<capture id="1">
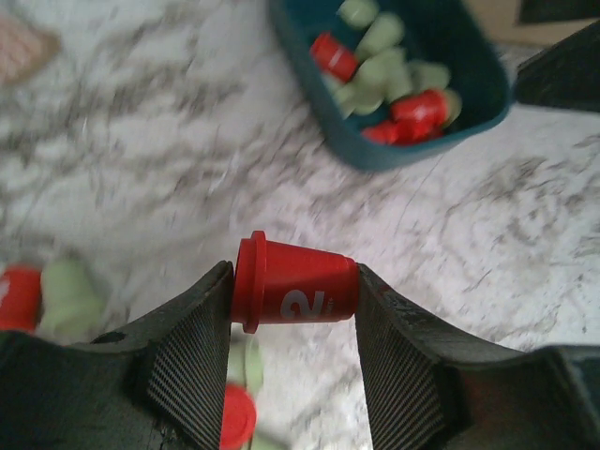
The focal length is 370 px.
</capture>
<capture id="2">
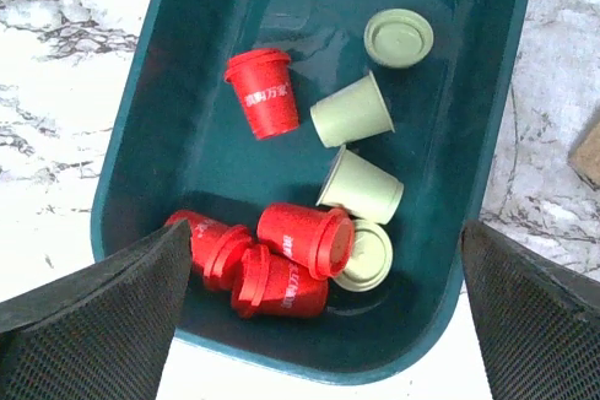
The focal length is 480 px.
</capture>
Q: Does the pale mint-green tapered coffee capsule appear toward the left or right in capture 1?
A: left
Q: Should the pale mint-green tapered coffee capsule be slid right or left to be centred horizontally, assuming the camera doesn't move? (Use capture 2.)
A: left
